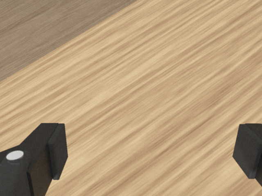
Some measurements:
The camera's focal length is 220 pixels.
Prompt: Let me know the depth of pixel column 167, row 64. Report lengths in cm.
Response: 22.9 centimeters.

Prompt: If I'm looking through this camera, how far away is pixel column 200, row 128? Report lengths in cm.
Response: 20.1 centimeters.

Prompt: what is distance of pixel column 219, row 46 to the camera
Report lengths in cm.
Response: 23.2 centimeters.

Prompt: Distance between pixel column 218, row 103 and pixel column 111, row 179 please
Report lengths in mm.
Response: 120 millimeters.

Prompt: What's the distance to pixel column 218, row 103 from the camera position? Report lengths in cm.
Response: 20.9 centimeters.

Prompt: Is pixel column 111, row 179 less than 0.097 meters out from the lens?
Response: No.

